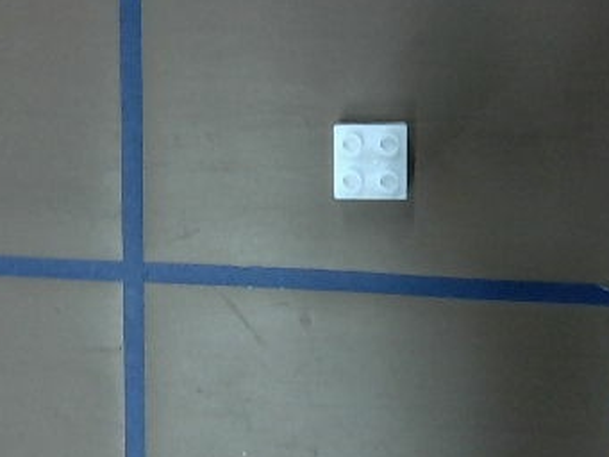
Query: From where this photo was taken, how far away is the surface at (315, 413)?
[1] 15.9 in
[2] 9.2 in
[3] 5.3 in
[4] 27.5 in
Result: 1
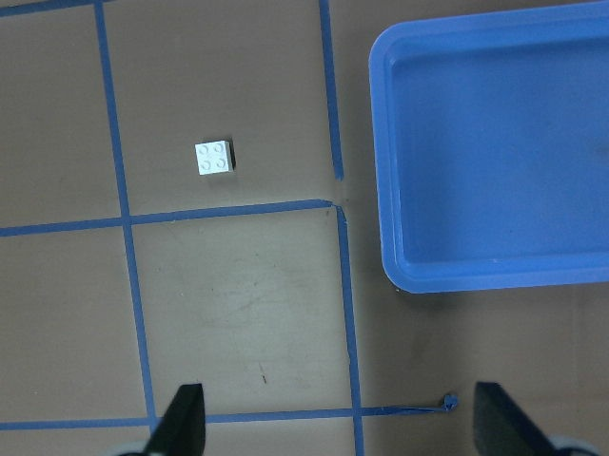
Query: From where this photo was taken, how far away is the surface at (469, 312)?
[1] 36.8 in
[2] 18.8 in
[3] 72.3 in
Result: 2
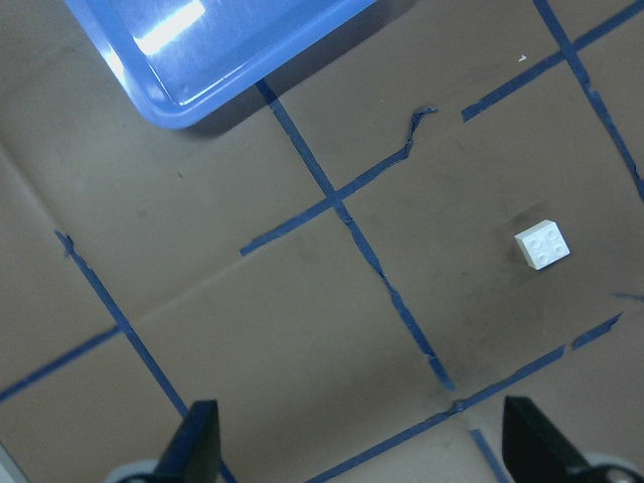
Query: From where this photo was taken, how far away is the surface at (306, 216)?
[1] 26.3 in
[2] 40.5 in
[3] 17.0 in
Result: 3
